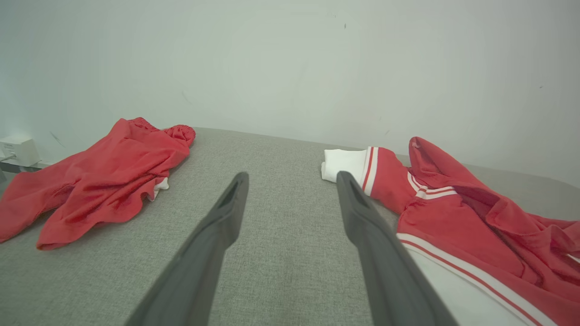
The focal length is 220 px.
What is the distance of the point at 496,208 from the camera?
24.3cm

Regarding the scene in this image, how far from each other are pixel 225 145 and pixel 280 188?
0.532 ft

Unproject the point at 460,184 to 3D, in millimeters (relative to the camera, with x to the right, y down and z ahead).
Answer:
(230, 15, 289)

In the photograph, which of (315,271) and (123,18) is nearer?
(315,271)

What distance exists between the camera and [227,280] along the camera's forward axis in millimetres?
189

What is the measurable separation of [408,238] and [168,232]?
25.4 centimetres

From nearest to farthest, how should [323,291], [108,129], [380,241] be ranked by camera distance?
[380,241] → [323,291] → [108,129]

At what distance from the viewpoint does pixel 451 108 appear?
585 mm

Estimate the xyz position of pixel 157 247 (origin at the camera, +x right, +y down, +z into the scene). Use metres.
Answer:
(-0.129, 0.072, 0.205)

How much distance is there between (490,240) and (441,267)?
7.7 centimetres

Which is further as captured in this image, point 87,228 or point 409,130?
point 409,130

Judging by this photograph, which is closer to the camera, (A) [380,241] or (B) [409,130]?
(A) [380,241]

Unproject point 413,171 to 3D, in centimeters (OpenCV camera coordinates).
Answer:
(20.1, -0.2, 35.3)

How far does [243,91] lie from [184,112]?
0.594 feet

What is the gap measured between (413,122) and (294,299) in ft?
1.967

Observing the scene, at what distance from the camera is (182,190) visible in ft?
0.900

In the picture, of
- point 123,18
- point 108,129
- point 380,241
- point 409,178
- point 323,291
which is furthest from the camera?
point 108,129

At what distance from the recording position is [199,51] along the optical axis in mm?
535

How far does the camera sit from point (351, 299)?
18.8cm

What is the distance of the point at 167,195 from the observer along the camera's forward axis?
0.264 metres

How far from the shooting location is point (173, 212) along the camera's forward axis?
242 mm

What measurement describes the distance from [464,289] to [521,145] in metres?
0.713

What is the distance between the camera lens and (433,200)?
0.278 metres
